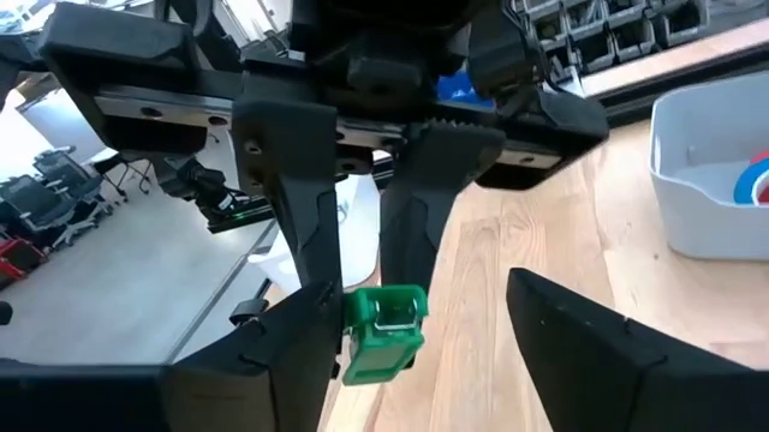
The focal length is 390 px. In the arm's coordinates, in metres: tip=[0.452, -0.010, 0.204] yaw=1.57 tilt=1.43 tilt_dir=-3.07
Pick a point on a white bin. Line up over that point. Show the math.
White bin: pixel (709, 115)
Spot straight below the gripper: (423, 285)
Gap right in the picture ≈ 0.240 m
Gap up in the picture ≈ 0.254 m
Picture right, in the arm's axes = (cos(yaw), sin(yaw)) = (cos(1.57), sin(1.57)) = (0.001, 1.000)
Picture up, in the arm's axes = (-sin(yaw), cos(yaw)) = (-1.000, 0.001)
Move = gap right × picture right + gap up × picture up = 0.240 × (0.001, 1.000) + 0.254 × (-1.000, 0.001) = (-0.254, 0.240) m
Goal = tip + move = (0.452, -0.010) + (-0.254, 0.240) = (0.198, 0.230) m
Length of the move = √((-0.254)² + 0.240²) = 0.349 m
Lined up before the move (within 0.02 m)? 0.349 ≥ 0.02, so no
